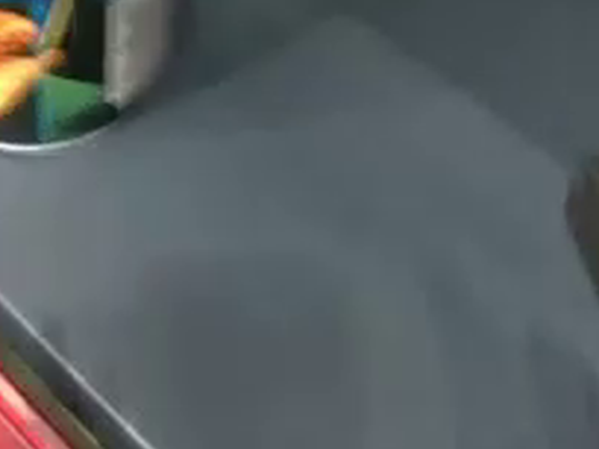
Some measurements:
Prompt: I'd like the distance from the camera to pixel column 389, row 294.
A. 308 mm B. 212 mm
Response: B

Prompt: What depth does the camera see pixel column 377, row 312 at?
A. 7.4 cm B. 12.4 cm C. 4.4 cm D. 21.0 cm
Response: D

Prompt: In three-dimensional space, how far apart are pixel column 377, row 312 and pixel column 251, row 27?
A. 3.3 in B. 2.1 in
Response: A

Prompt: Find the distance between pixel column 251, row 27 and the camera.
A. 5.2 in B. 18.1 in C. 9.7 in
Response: C

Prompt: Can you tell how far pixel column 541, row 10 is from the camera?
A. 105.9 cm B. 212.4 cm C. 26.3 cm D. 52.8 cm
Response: C

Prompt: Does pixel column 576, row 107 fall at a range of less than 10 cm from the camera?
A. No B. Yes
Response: A

